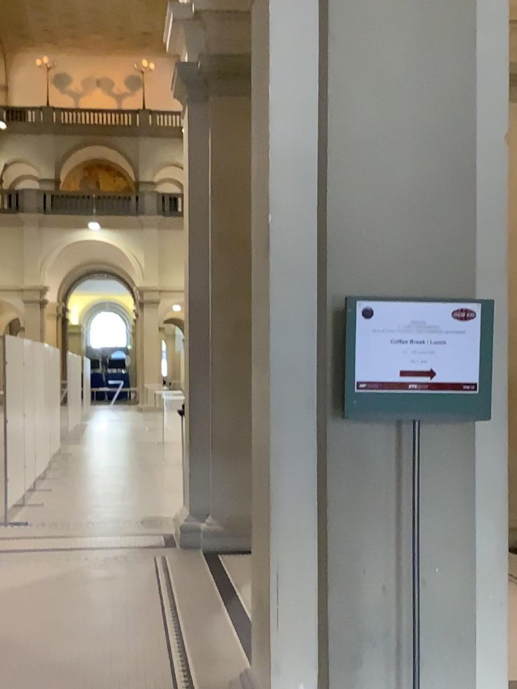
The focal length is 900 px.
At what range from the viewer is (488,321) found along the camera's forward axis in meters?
3.13

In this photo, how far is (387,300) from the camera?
3.20m

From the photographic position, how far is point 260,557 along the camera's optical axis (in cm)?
338

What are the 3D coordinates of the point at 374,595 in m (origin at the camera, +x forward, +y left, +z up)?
(3.21, -0.41, -0.89)

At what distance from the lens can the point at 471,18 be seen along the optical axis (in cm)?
341

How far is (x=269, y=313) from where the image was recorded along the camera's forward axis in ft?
11.1

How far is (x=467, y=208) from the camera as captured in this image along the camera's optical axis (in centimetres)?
340

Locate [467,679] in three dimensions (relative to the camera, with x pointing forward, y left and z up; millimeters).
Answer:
(3362, -776, -1247)

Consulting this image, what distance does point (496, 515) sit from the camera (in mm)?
3452

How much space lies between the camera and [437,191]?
3.32 m

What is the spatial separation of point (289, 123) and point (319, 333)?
79cm

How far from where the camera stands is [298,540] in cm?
330

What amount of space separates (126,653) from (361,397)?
7.80 ft

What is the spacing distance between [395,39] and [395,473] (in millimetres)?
1544

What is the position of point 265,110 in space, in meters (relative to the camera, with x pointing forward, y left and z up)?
(3.43, -0.02, 0.88)
